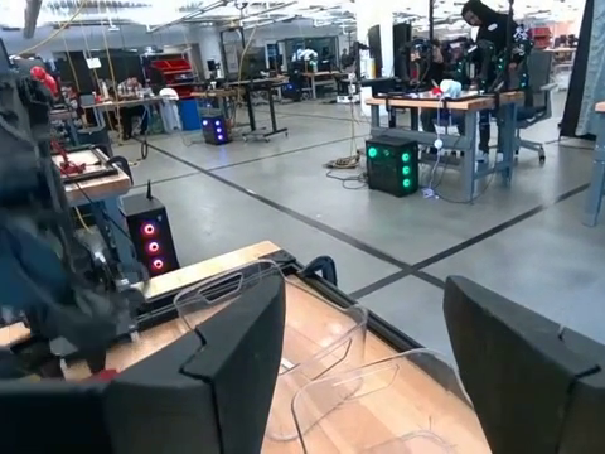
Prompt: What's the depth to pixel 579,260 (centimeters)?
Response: That's 239 cm.

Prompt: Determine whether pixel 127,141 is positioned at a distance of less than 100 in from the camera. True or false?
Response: false

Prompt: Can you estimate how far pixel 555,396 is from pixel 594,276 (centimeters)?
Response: Approximately 272 cm.

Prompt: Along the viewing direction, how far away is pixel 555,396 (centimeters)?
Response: Estimated at 6 cm.

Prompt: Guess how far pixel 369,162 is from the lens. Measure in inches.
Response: About 155 in from the camera.

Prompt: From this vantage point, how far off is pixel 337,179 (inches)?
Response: The depth is 176 in.

